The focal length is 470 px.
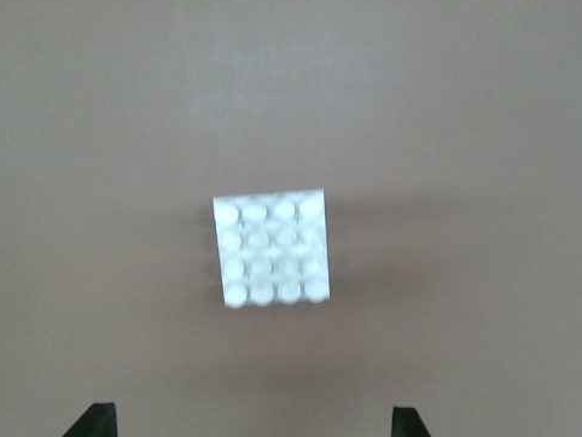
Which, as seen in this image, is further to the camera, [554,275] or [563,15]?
[554,275]

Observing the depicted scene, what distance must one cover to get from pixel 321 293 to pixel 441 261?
149 millimetres

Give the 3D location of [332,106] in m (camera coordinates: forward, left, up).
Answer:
(0.521, -0.046, 0.122)

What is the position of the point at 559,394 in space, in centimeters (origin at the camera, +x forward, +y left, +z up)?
(58.6, -34.6, -22.6)

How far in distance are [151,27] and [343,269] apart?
342 millimetres

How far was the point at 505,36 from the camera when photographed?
0.507m

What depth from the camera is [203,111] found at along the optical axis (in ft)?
1.712

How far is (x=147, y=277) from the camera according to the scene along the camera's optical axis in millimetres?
557

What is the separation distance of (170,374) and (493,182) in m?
0.454

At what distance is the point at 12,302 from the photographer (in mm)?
562

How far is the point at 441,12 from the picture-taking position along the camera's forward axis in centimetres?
50.2

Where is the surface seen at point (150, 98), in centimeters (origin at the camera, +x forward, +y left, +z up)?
(51.9, 15.4, 13.1)

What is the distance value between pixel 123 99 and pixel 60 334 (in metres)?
0.298

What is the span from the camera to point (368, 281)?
55.9 centimetres

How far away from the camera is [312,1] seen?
500 millimetres

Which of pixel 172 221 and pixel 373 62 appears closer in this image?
pixel 373 62

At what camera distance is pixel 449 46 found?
1.669 ft

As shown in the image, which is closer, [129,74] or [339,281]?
[129,74]

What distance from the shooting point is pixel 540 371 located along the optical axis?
1.902ft

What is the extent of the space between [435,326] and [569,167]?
9.41 inches

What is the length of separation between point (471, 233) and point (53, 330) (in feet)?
1.709
